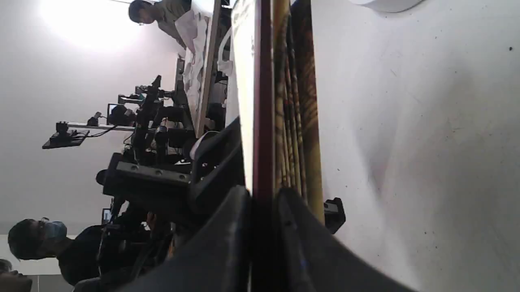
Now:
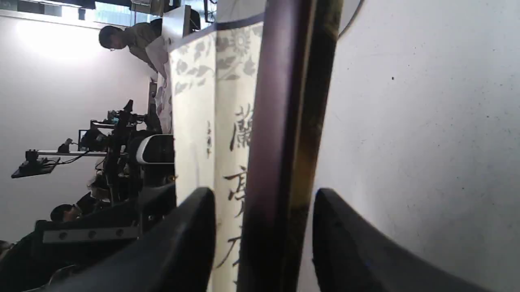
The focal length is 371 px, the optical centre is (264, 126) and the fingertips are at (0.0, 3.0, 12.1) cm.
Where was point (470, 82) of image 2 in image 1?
out of view
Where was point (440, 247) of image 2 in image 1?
out of view
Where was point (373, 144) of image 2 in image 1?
[473, 131]
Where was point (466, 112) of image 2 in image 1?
out of view
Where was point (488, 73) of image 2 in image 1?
out of view
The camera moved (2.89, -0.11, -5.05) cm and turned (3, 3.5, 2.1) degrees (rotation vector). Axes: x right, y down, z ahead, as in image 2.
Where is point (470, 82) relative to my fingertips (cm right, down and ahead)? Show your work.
Match in image 1: out of view, so can't triangulate
Depth: about 20.4 cm
Right of the camera = (x - centre x) * depth / focal length = (470 - 264) * 20.4 / 371 = 11.3 cm
Down from the camera = (y - centre y) * depth / focal length = (82 - 126) * 20.4 / 371 = -2.4 cm
From the fingertips = (right, down, depth) - fingertips = (11.3, -2.4, 20.4) - (0.0, 3.0, 12.1) = (11.3, -5.4, 8.3) cm
Would the fingertips close on that exact spot? no
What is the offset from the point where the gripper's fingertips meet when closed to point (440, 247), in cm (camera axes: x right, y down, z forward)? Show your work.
Match in image 1: out of view, so can't triangulate
Depth: about 21.7 cm
Right of the camera = (x - centre x) * depth / focal length = (440 - 264) * 21.7 / 371 = 10.3 cm
Down from the camera = (y - centre y) * depth / focal length = (247 - 126) * 21.7 / 371 = 7.1 cm
From the fingertips = (right, down, depth) - fingertips = (10.3, 7.1, 21.7) - (0.0, 3.0, 12.1) = (10.3, 4.1, 9.6) cm
Would the fingertips close on that exact spot? no
